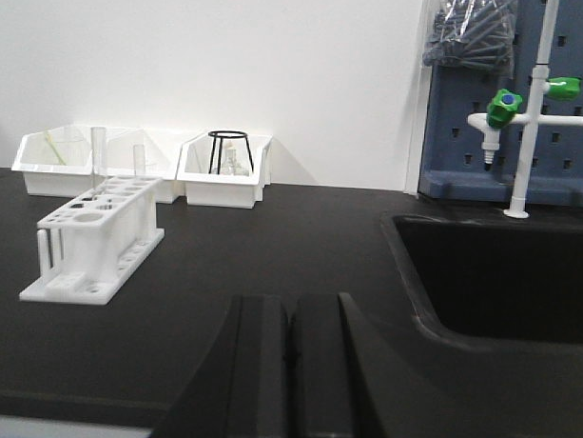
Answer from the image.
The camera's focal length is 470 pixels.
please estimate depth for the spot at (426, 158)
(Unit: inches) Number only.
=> 41.1
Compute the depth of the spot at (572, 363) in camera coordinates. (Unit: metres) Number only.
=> 0.471
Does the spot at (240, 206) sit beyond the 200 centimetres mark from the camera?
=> No.
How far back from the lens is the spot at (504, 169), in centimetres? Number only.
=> 104.0
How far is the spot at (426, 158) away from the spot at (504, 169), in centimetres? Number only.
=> 16.9
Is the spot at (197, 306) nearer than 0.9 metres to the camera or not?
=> Yes.
